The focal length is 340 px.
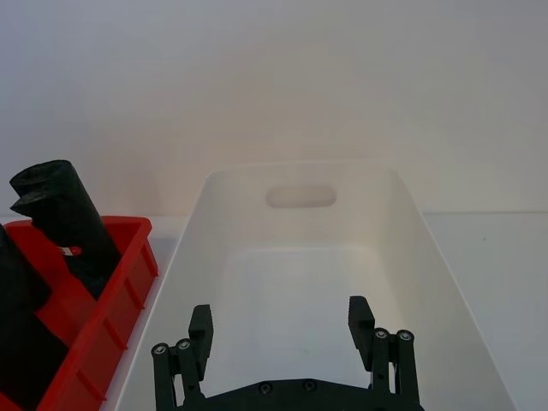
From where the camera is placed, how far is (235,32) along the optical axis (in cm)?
33.4

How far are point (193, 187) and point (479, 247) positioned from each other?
1.204 ft

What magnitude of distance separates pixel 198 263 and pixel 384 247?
19.3cm

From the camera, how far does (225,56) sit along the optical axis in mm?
349

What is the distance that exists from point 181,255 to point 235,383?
0.122 metres

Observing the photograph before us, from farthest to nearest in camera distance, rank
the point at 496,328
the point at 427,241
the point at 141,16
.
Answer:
the point at 141,16 → the point at 496,328 → the point at 427,241

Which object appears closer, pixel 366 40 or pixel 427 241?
pixel 427 241

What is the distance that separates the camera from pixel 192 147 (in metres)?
0.423

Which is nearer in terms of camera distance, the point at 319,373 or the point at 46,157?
the point at 319,373

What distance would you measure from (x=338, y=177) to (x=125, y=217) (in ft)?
0.793

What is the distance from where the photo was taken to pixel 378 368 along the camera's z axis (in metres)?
0.128

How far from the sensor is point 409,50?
0.328 meters

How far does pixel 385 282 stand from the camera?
344mm

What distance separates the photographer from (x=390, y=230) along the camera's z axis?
340 mm

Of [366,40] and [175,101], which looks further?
[175,101]

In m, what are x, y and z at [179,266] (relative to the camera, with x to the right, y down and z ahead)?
(-0.072, 0.047, 0.261)

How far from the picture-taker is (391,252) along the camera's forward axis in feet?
1.096

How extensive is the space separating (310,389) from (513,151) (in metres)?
0.400

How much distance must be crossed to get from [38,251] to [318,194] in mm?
337

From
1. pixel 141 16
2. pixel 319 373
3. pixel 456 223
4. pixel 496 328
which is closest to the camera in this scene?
pixel 319 373

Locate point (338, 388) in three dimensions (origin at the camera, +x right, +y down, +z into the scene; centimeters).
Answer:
(2.2, 6.0, 11.1)

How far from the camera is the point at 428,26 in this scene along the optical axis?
1.031 ft

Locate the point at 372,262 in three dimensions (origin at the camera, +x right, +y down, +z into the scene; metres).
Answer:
(0.110, 0.062, 0.372)
